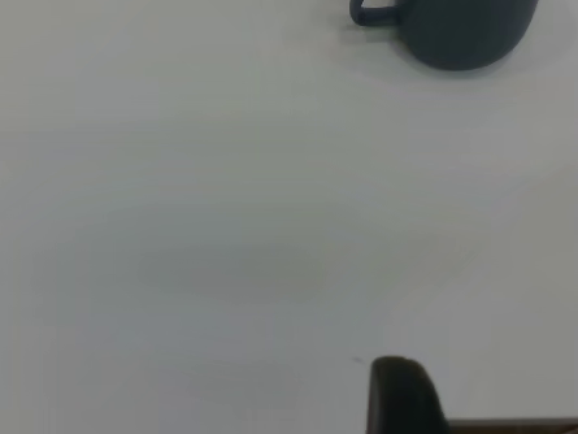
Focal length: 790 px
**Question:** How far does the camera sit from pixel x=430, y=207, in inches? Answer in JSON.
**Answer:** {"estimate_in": 21.3}

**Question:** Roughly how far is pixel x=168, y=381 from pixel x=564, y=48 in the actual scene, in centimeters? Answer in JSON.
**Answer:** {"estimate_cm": 37.6}

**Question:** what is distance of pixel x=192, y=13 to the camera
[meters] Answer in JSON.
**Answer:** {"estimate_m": 0.603}

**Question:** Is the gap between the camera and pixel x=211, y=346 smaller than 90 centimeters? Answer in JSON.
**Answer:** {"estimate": true}

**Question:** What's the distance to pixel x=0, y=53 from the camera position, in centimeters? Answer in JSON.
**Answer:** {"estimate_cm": 58.0}

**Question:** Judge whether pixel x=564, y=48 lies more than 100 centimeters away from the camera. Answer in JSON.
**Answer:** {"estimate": false}

